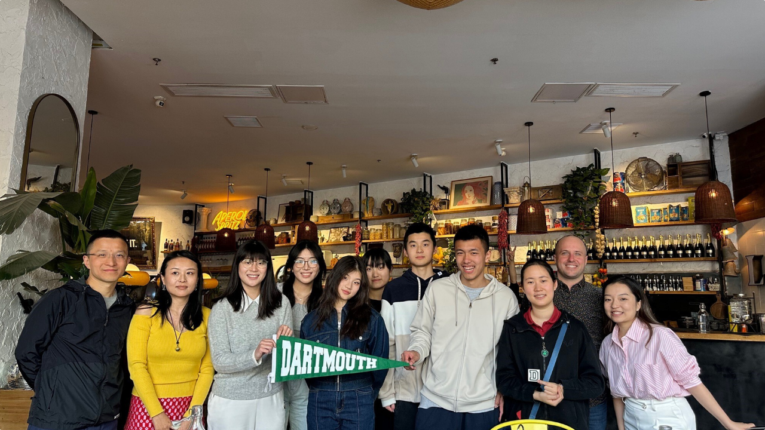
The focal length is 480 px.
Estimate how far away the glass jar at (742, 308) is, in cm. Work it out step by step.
Opposite edges: (740, 293), (740, 323)
True size ≈ 28.1 cm
Apparent size = 323 − 293 = 30 px
Distance from the camera = focal length × true size / apparent size = 480 × 28.1 / 30 = 449.6 cm
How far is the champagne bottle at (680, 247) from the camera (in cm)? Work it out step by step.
Opposite edges: (679, 234), (679, 257)
True size ≈ 31.9 cm
Apparent size = 257 − 234 = 23 px
Distance from the camera = focal length × true size / apparent size = 480 × 31.9 / 23 = 665.7 cm
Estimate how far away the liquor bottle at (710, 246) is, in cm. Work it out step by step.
Opposite edges: (709, 233), (709, 257)
True size ≈ 31.4 cm
Apparent size = 257 − 233 = 24 px
Distance from the camera = focal length × true size / apparent size = 480 × 31.4 / 24 = 628.0 cm
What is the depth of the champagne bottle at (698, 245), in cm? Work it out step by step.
Opposite edges: (699, 233), (699, 257)
True size ≈ 31.7 cm
Apparent size = 257 − 233 = 24 px
Distance from the camera = focal length × true size / apparent size = 480 × 31.7 / 24 = 634.0 cm
